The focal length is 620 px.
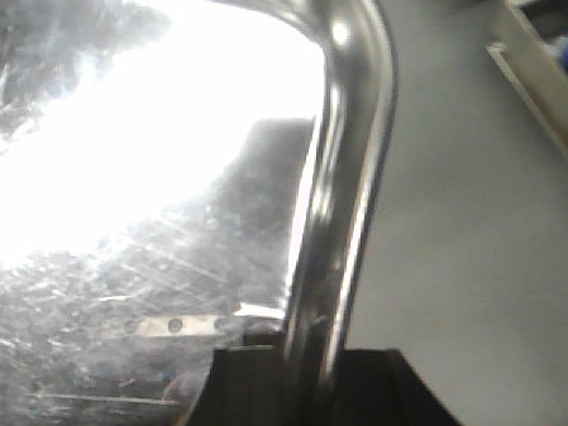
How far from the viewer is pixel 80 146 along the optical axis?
5.85 inches

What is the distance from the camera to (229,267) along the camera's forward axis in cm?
14.7

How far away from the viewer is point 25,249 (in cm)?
14.8

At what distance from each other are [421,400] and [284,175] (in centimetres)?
6.9

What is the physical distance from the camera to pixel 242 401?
94 mm

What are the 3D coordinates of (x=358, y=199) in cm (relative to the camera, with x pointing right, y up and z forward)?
(1.5, 0.3, 12.6)

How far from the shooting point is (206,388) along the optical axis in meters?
0.098

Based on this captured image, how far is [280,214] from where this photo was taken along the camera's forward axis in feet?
0.480

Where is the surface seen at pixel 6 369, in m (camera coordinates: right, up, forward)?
(-0.064, -0.037, 0.147)

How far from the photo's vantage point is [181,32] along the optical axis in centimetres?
15.0

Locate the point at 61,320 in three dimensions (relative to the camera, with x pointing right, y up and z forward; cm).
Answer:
(-5.2, -2.5, 14.7)

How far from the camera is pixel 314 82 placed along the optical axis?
14.6 centimetres

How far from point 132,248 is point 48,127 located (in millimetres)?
35

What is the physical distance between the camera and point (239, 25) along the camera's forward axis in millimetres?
149

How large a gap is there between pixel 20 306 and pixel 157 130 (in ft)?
0.170

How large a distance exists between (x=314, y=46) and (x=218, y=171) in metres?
0.037

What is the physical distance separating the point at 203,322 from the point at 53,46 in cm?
7.4

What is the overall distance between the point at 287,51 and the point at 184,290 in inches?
2.41
